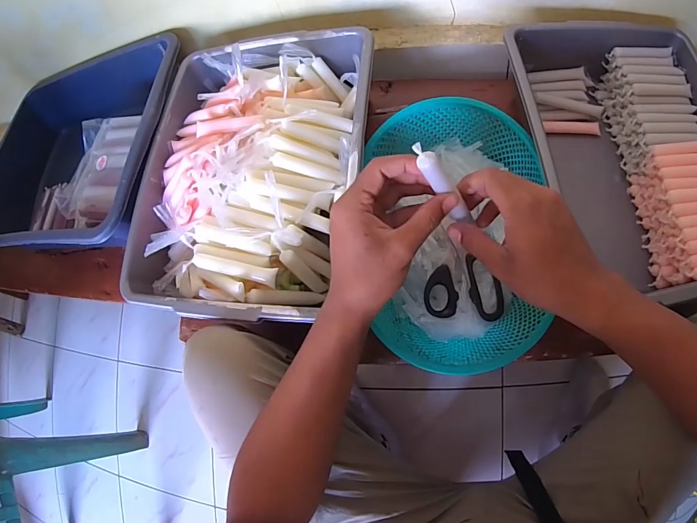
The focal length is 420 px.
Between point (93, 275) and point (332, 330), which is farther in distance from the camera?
point (93, 275)

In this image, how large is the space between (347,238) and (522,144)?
0.268m

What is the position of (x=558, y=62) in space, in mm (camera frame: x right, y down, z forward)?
(295, -287, 489)

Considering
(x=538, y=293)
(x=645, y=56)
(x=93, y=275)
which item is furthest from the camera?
(x=93, y=275)

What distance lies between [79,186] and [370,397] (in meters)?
0.640

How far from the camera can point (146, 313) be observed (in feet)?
3.111

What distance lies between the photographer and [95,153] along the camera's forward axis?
0.566 meters

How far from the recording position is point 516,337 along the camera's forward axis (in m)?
0.399

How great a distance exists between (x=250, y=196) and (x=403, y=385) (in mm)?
480

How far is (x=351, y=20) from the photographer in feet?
1.916

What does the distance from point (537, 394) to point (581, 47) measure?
2.026 ft

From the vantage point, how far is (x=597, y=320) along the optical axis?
0.269 m

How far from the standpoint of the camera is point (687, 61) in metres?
0.398

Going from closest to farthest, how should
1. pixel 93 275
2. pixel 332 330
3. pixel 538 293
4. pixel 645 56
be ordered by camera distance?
pixel 538 293 → pixel 332 330 → pixel 645 56 → pixel 93 275

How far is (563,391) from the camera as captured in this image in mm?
681

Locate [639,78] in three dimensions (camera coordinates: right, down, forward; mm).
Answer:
(400, -257, 432)

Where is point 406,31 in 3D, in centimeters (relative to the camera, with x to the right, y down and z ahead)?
(8.1, -36.0, 57.5)

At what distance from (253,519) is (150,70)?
74.8 centimetres

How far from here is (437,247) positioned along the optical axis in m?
0.492

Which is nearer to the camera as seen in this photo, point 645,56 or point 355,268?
point 355,268

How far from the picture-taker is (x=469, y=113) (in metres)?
0.463

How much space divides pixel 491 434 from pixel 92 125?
2.980 ft
